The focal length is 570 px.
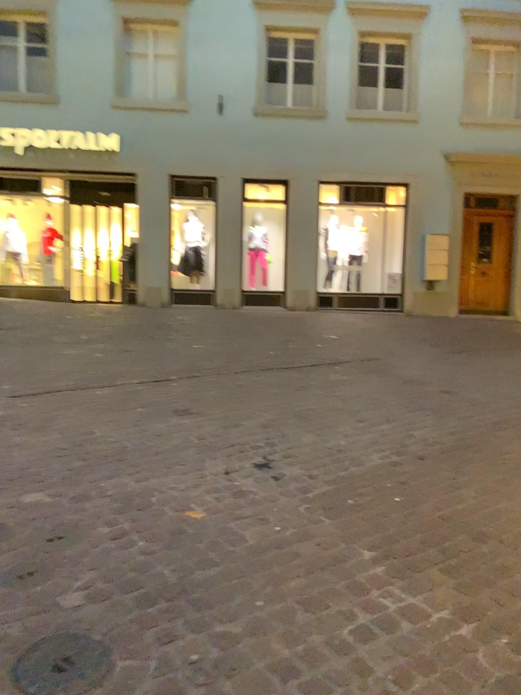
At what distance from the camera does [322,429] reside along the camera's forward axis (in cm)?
413

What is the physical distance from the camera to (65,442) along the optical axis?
353 cm

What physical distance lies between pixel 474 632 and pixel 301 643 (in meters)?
0.59

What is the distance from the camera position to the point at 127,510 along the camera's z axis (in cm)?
270

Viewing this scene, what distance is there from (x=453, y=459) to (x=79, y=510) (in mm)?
2221

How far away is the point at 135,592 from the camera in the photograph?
6.80 feet

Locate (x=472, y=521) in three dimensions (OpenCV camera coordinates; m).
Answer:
(1.01, 0.86, 2.74)

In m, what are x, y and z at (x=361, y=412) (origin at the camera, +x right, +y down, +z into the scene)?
(0.81, 0.58, 4.58)

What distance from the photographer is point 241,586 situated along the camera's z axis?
7.04ft

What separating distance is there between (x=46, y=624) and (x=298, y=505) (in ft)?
4.42

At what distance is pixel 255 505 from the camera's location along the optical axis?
2844mm

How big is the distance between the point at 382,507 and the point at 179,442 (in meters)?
1.42

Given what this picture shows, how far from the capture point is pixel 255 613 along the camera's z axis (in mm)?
1977

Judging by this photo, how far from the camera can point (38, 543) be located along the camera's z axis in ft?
7.76

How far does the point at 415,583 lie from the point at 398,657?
0.44 metres

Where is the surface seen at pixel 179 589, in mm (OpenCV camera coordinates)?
(-294, 912, 2105)

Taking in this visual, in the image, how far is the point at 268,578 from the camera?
7.26 feet
